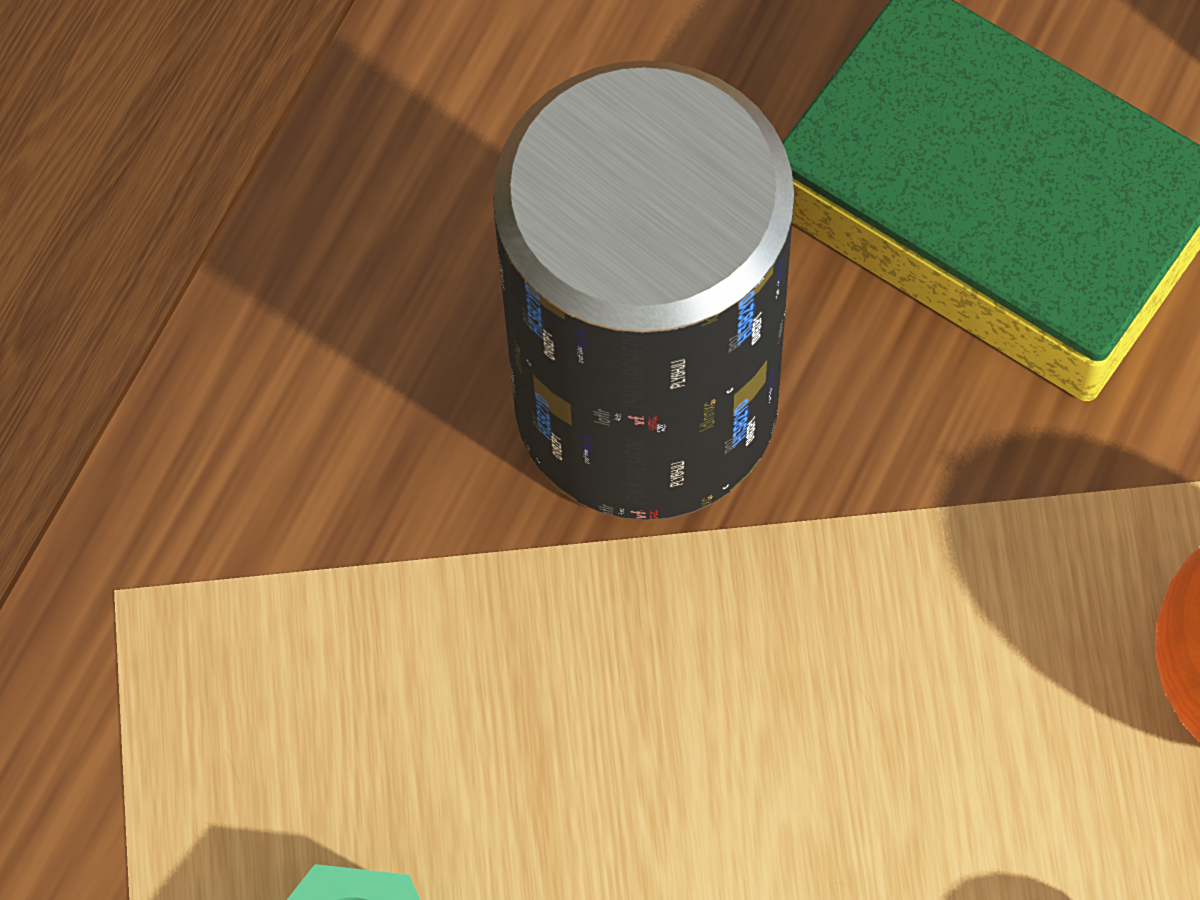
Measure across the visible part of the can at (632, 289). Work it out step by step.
True size ≈ 6.5 cm
Endpoints: (501, 279), (785, 301)
Size in the image = √((785 − 501)² + (301 − 279)²) = 285 px
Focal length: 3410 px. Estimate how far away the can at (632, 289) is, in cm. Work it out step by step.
Depth = focal length × true size / size in the image = 3410 × 6.5 / 285 = 77.8 cm
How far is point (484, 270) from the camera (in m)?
0.873
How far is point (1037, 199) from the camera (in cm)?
84.2
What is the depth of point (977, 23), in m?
0.861
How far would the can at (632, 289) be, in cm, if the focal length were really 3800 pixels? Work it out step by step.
Depth = focal length × true size / size in the image = 3800 × 6.5 / 285 = 86.7 cm
